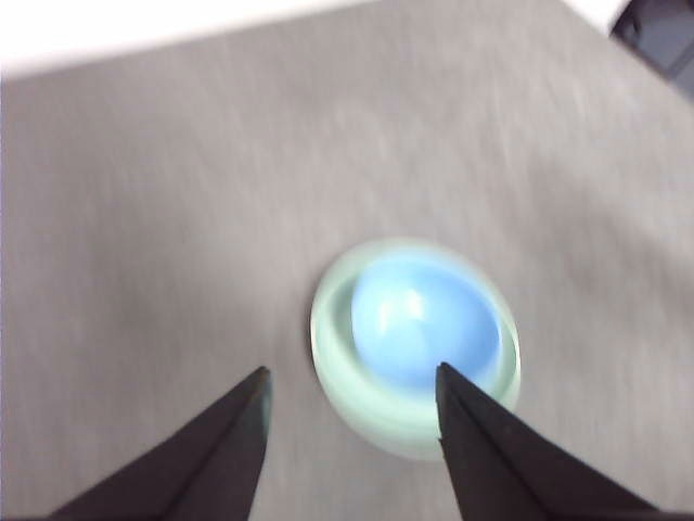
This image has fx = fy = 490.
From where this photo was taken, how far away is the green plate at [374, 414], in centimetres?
About 42.5 cm.

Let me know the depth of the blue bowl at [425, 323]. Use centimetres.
About 48.4 cm.

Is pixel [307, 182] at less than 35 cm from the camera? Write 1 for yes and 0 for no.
0

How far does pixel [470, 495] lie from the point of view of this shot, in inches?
About 3.8 in.

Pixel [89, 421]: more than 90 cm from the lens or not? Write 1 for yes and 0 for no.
0

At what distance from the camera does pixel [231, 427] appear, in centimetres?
About 9.2 cm.

